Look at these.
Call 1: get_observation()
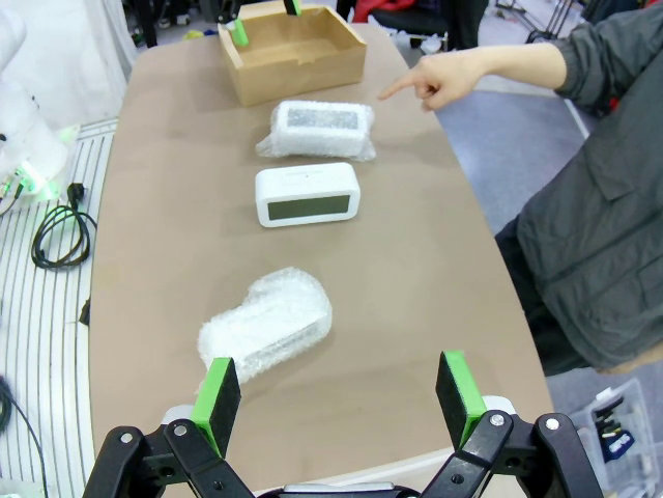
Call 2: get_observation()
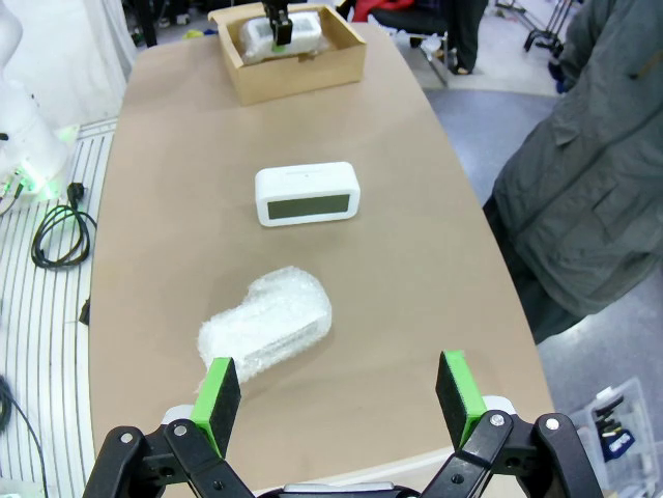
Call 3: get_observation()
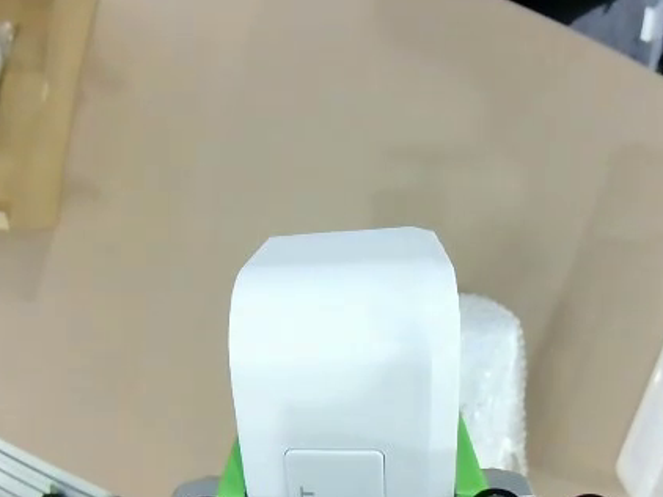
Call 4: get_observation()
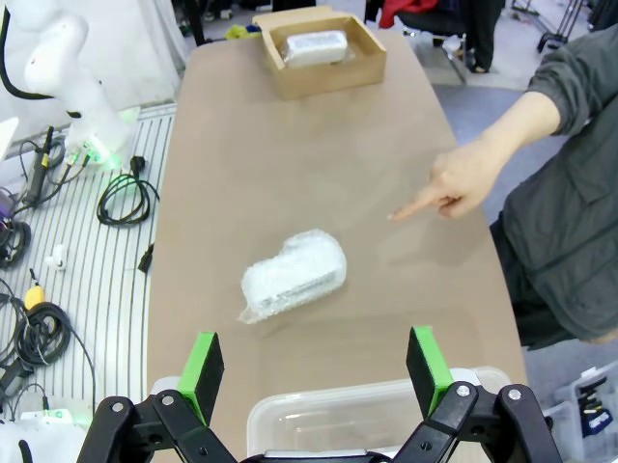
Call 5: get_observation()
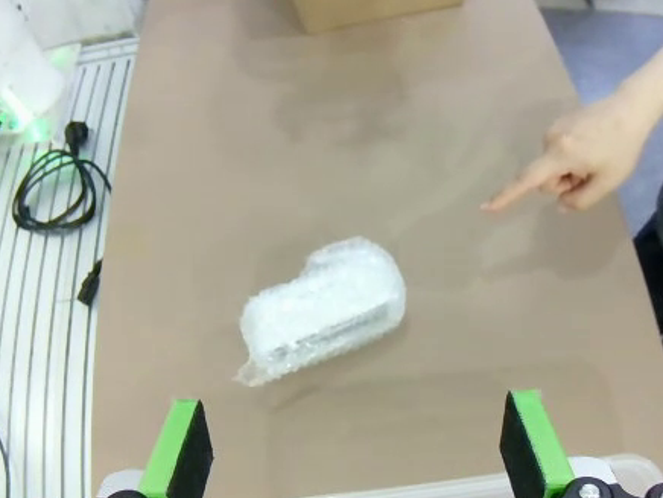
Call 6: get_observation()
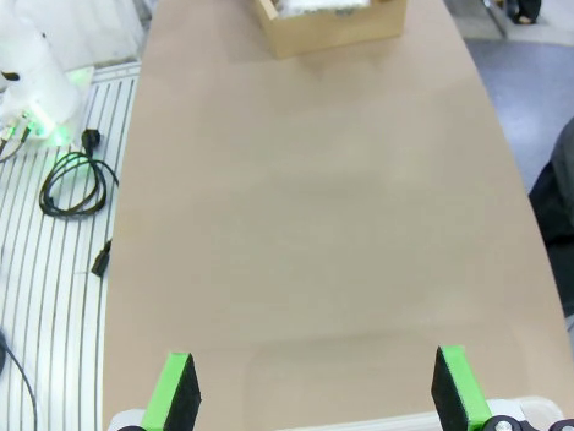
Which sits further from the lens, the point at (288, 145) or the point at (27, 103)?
point at (27, 103)

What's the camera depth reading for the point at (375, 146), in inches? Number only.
25.2

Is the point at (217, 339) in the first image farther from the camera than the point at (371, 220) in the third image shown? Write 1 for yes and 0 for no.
0

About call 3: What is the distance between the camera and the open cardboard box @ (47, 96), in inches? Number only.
18.2

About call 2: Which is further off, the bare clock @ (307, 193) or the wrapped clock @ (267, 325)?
bare clock

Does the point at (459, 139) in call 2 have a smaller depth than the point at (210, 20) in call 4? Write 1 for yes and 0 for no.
1

